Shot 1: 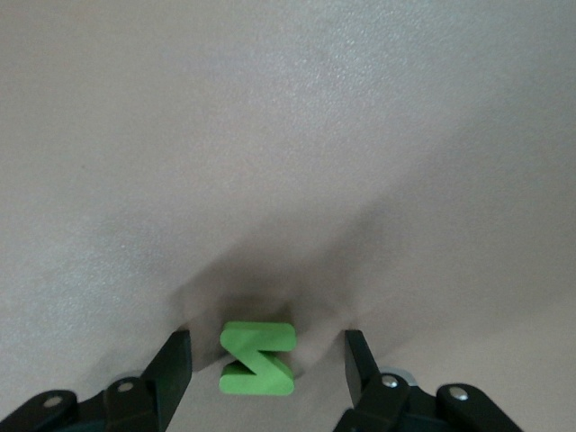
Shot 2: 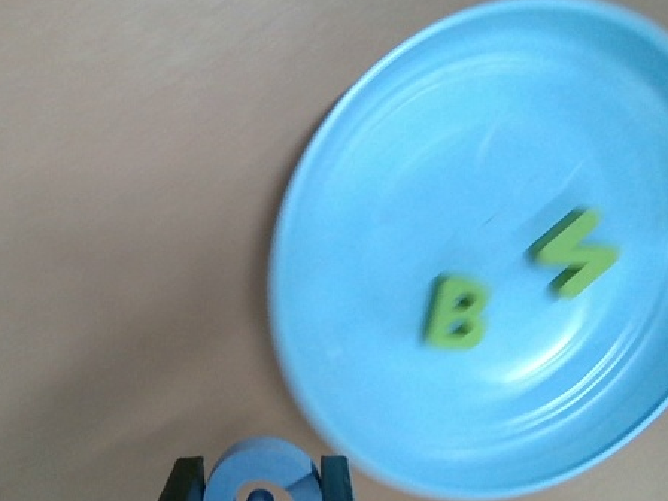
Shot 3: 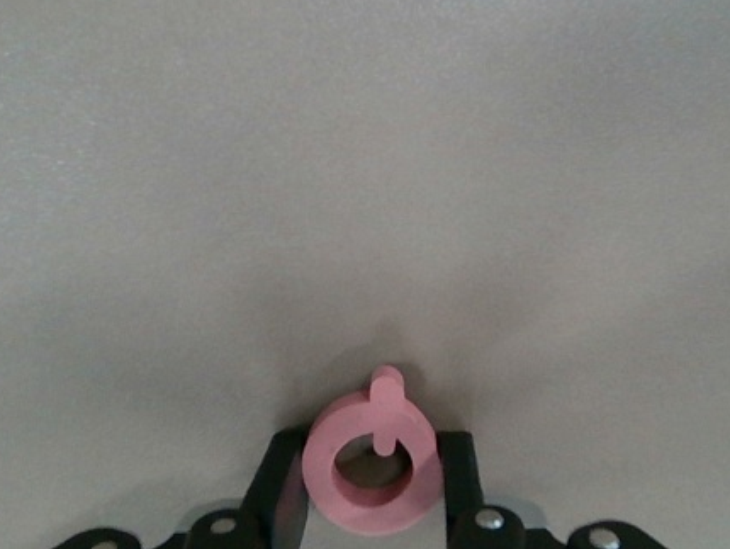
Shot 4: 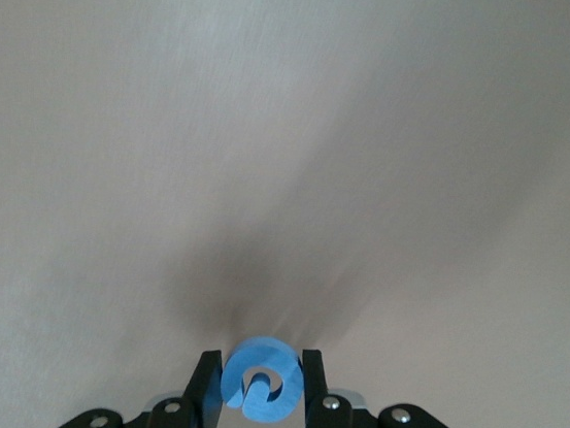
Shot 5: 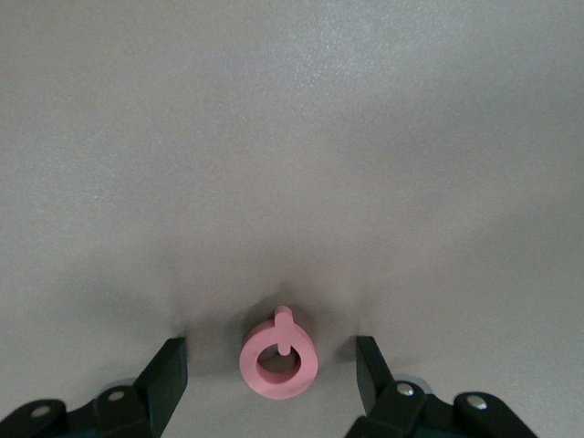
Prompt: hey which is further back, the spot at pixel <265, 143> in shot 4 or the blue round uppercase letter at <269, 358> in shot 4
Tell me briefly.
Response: That's the spot at pixel <265, 143> in shot 4.

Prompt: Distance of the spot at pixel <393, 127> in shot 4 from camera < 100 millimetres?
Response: Nope

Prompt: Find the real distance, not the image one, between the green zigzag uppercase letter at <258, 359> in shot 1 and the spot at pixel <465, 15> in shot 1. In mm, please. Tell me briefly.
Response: I'd say 161 millimetres.

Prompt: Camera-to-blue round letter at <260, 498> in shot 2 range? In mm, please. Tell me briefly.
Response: 149 millimetres, roughly.

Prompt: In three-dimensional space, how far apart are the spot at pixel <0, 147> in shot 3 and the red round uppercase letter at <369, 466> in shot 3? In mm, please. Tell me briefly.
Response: ~114 millimetres

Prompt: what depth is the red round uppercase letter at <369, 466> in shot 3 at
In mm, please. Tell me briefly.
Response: Maybe 164 millimetres.

